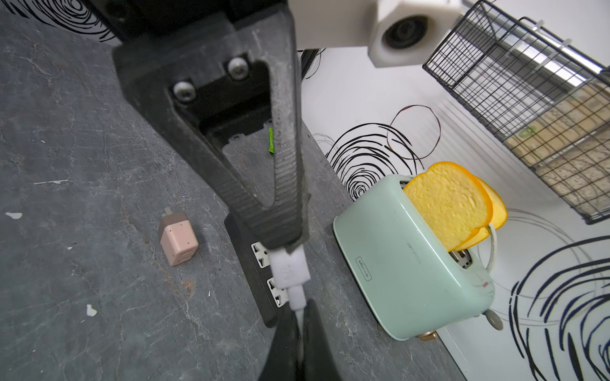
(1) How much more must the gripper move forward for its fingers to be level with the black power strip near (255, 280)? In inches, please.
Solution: 5.4 inches
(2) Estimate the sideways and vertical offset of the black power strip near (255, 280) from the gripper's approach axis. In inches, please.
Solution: left: 2.3 inches, down: 5.3 inches
